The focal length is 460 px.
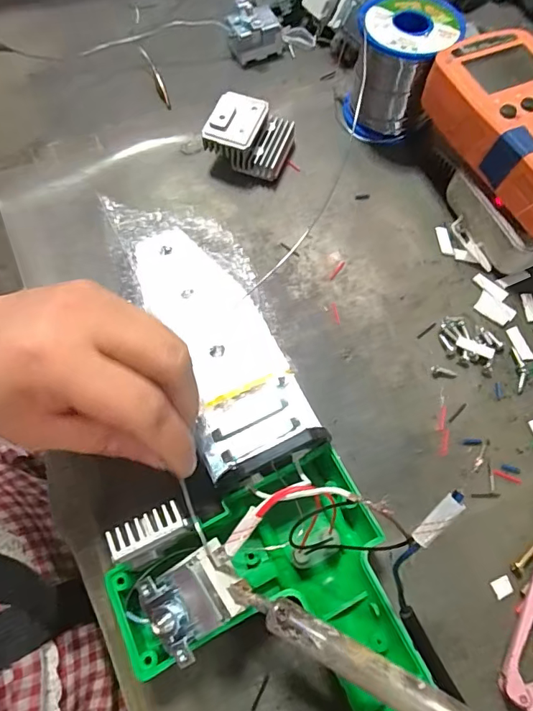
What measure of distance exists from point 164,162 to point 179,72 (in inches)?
3.64

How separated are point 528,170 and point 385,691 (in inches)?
9.63

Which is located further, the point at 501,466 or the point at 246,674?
the point at 501,466

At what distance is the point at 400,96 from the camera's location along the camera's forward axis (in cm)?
30.4

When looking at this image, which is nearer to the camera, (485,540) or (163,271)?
(485,540)

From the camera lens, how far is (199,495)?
0.722ft

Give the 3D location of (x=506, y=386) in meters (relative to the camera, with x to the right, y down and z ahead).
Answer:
(0.136, 0.017, 0.258)

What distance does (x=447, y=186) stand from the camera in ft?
0.974

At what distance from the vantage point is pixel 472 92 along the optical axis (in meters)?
0.255

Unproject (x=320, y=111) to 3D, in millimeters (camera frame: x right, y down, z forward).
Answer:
(40, -179, 339)

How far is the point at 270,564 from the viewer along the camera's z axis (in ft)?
0.711

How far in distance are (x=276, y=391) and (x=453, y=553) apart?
120 mm

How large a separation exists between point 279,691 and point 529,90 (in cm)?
33.1

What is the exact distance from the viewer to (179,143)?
0.320m

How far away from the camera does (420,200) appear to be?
309mm

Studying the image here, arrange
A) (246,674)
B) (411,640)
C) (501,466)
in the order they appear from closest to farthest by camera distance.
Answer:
(411,640) → (246,674) → (501,466)

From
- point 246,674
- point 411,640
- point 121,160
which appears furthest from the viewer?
point 121,160

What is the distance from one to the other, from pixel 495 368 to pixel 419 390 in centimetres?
4.7

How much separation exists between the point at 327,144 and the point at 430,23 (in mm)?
92

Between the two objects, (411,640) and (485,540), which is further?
(485,540)

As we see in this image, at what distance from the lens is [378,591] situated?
0.197m

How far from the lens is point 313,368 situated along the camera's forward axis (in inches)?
10.51

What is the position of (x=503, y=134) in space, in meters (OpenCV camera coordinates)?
(0.126, -0.117, 0.243)
